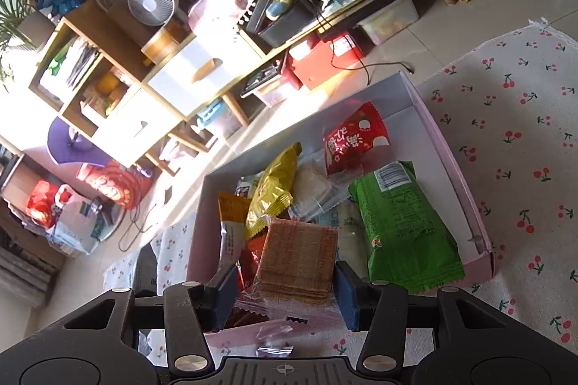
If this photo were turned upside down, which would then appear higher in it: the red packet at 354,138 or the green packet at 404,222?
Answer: the green packet
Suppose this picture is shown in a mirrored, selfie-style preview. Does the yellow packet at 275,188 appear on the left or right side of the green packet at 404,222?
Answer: right
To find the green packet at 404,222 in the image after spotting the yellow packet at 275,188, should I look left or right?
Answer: right
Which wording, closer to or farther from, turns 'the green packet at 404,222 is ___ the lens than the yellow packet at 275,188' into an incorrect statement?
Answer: farther from
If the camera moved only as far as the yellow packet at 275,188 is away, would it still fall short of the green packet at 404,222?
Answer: no
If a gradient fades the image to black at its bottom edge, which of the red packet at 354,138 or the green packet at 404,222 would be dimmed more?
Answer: the green packet
